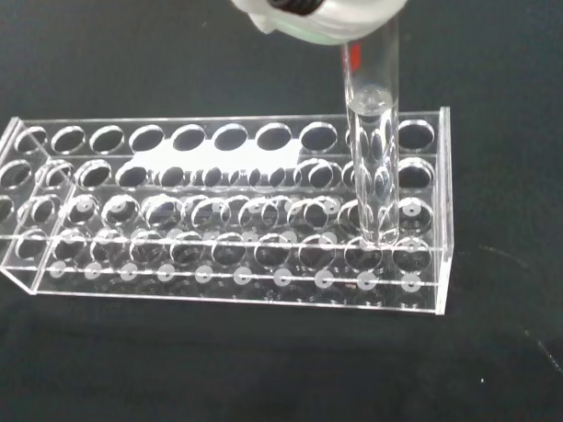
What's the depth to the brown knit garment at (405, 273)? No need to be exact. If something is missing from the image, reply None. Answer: None
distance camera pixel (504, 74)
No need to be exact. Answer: 15 inches
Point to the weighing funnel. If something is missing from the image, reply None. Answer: None
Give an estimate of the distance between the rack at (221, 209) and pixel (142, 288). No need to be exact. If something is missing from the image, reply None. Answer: 3 inches
